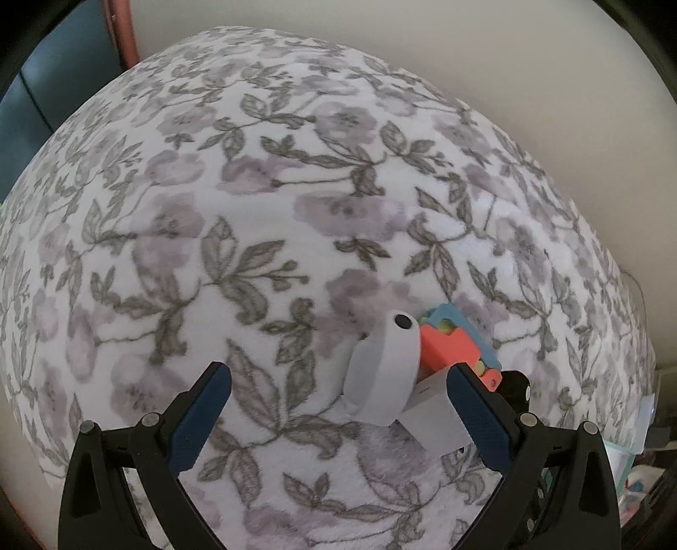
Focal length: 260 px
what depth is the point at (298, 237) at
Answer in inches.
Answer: The depth is 6.7 in.
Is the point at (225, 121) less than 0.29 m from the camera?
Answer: yes
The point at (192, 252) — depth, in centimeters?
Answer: 15.7 cm.
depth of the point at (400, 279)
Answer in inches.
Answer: Its depth is about 6.8 in.
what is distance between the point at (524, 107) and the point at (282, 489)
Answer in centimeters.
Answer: Roughly 49.1 cm in a straight line.
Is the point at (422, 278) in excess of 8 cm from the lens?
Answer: yes
